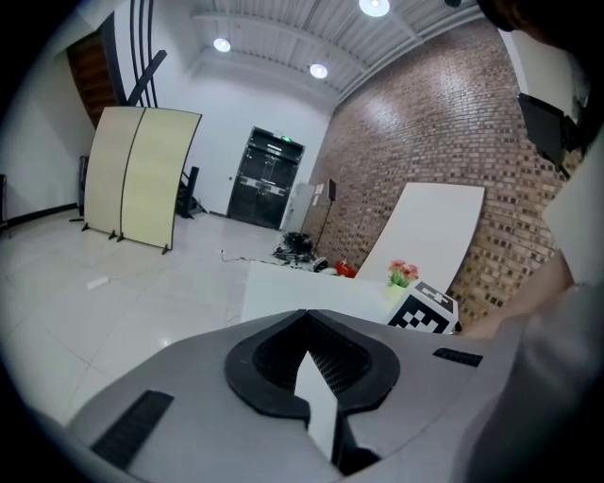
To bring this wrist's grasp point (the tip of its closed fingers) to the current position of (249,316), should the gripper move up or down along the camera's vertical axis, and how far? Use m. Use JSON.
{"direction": "down", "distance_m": 0.115}

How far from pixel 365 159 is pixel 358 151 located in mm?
436

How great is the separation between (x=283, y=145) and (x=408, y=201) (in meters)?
4.62

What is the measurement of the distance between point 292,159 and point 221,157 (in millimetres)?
2394

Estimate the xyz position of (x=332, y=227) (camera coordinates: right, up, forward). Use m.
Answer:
(0.578, 0.259, 2.890)

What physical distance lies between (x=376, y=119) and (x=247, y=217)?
15.198ft

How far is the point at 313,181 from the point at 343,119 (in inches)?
87.26

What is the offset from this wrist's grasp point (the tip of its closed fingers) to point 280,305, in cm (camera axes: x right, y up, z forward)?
(-7.1, -11.9, 24.8)

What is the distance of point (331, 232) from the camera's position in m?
2.89

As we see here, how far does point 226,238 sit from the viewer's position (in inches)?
110.19

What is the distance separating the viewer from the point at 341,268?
2.07m

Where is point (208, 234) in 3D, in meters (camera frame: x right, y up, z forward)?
(-1.996, 0.124, 2.633)

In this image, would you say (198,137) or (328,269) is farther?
(198,137)

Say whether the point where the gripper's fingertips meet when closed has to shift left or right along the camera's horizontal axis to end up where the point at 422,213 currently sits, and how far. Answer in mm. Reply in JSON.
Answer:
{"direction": "right", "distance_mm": 1158}

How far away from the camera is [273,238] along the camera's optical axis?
4026mm

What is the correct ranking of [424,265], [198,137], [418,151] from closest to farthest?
[424,265] < [418,151] < [198,137]

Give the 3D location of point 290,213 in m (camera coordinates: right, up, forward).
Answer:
(-0.454, 0.852, 4.476)

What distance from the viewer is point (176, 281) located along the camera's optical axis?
3.736 ft

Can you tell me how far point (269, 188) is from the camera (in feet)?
15.68

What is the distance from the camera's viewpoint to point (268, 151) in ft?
14.29

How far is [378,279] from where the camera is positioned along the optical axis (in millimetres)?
1317

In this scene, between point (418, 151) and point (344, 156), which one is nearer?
point (418, 151)

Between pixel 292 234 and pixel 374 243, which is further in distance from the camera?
pixel 292 234

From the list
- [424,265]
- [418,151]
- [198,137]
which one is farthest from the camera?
[198,137]

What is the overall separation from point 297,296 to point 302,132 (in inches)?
224.57

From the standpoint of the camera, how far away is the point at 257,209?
4.86m

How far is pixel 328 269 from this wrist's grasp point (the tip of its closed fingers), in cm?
193.5
